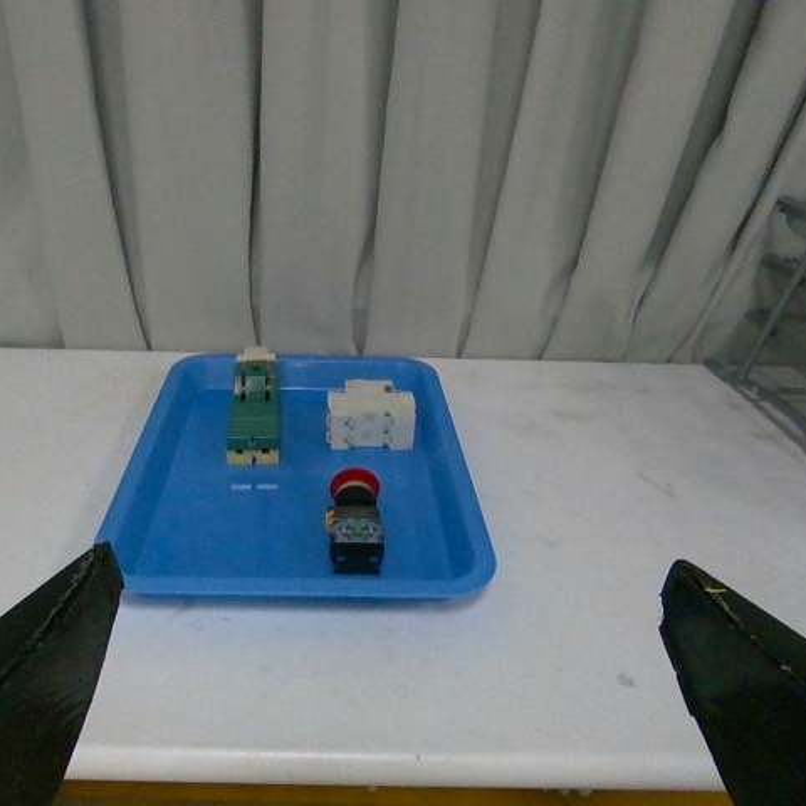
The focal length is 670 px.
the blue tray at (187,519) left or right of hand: left
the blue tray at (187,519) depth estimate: 51.1 cm
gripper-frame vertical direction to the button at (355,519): down
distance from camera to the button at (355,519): 46.3 cm
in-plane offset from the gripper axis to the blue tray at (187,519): left by 10.9 cm, down by 25.7 cm
